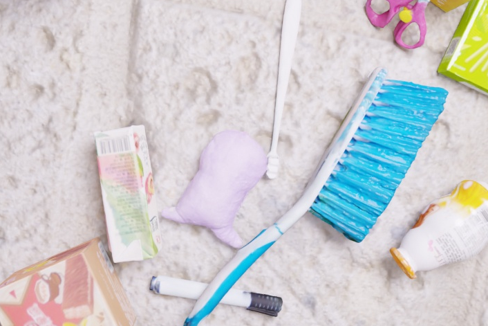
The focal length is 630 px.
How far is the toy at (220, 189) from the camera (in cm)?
59.8
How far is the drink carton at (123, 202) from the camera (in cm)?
58.9
